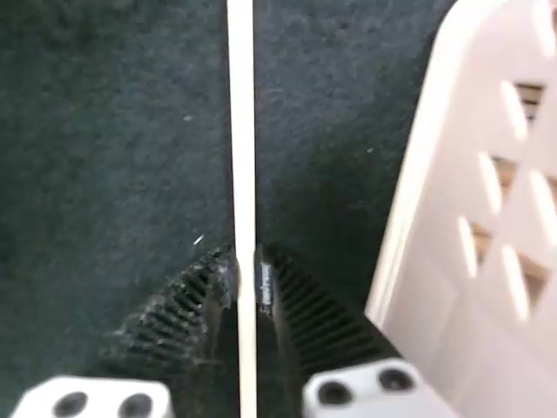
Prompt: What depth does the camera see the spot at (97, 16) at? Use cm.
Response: 10 centimeters.

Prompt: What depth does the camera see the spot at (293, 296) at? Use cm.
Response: 10 centimeters.

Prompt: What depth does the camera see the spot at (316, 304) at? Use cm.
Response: 10 centimeters.

